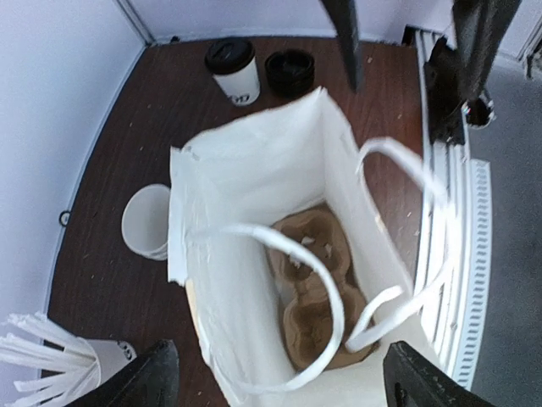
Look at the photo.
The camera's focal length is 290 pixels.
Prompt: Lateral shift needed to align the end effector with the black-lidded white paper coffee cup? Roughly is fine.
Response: left by 82 mm

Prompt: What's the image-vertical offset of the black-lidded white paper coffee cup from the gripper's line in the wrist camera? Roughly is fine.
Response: up by 142 mm

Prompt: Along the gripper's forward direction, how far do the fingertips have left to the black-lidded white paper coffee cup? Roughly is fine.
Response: 409 mm

